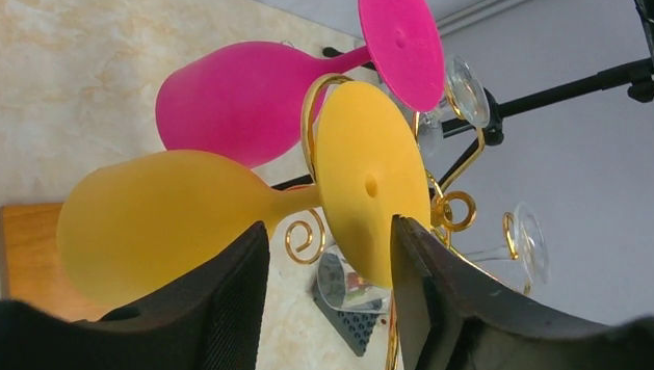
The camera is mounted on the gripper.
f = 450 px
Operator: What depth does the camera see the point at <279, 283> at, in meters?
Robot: 0.588 meters.
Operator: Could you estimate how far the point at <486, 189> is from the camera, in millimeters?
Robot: It's about 861 millimeters away.
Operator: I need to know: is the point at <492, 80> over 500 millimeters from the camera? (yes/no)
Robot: Yes
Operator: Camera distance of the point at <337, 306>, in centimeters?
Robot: Its depth is about 64.4 centimeters.
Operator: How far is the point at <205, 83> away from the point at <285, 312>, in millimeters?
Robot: About 390 millimeters, straight-line.
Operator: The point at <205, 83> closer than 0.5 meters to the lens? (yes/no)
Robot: Yes
